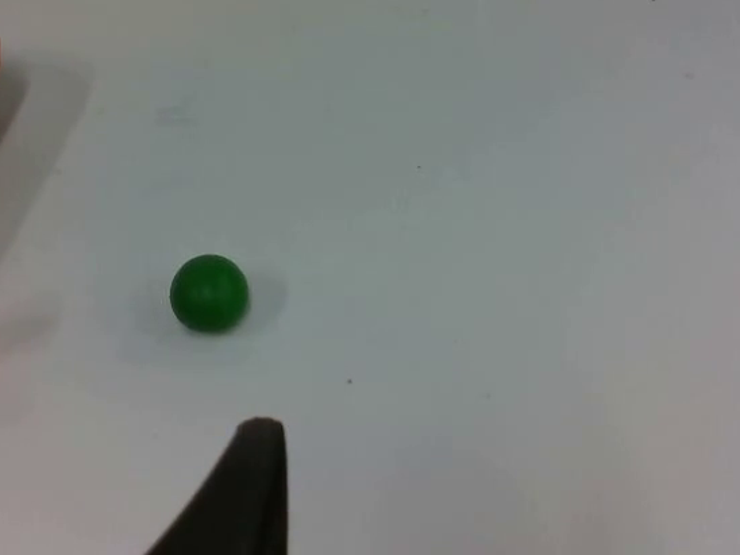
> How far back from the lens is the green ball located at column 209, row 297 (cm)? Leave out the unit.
45.4
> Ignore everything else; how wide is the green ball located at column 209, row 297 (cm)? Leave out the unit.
4.3
